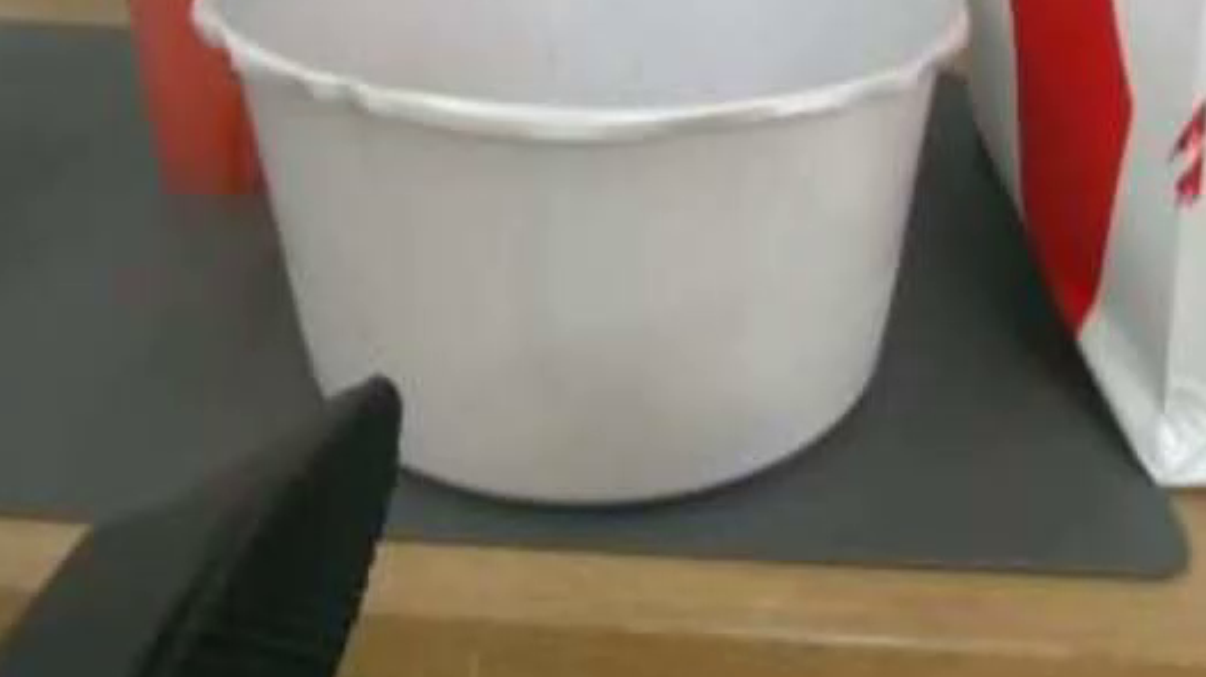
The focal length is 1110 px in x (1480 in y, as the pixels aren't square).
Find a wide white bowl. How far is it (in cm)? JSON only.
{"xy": [589, 152], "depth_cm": 25.5}
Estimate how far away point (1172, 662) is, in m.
0.28
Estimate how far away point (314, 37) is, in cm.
37.4
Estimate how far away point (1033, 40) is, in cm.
37.1
